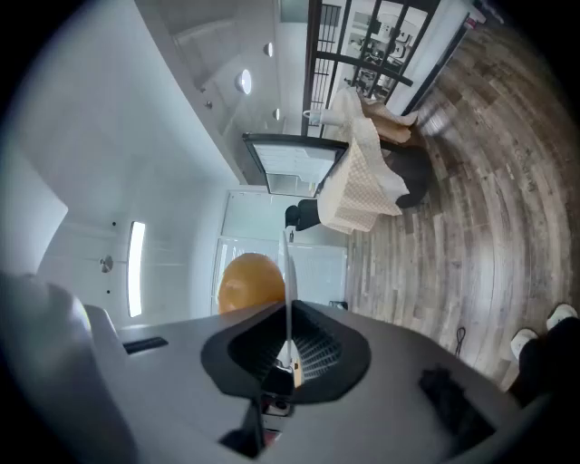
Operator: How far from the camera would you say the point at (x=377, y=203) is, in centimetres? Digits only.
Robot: 60.3
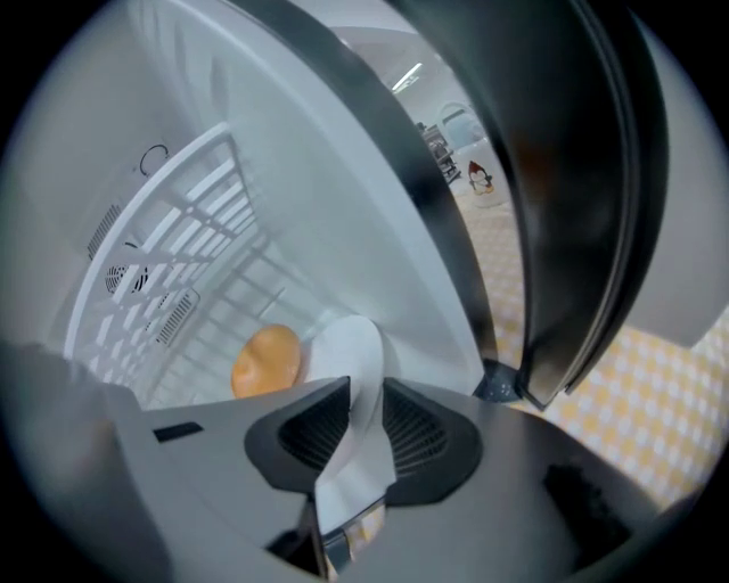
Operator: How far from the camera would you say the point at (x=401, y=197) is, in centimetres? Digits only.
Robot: 4.1
